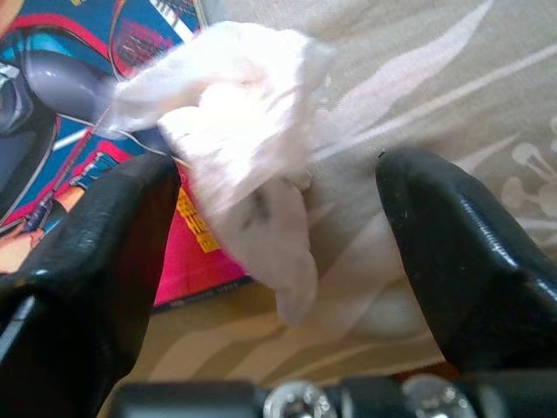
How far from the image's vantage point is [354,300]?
0.105 metres

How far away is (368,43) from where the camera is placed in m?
0.101

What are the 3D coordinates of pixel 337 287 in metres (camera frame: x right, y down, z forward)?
(0.018, 0.024, 0.106)

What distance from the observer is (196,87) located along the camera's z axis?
0.310 ft

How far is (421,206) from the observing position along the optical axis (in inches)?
3.01

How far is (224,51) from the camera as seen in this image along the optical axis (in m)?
0.093

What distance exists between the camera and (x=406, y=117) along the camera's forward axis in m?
0.098

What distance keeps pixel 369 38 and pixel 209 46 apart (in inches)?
1.80

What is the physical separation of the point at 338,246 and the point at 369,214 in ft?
0.043

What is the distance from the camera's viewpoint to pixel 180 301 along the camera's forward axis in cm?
11.3

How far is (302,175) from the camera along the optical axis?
95 mm

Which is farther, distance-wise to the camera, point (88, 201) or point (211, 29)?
point (211, 29)

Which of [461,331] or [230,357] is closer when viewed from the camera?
[461,331]

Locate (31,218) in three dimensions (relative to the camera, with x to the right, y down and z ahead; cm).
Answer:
(-8.2, 0.4, 11.7)

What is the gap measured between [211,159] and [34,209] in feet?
0.260

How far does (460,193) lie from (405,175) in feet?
0.065

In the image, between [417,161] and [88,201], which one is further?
[417,161]
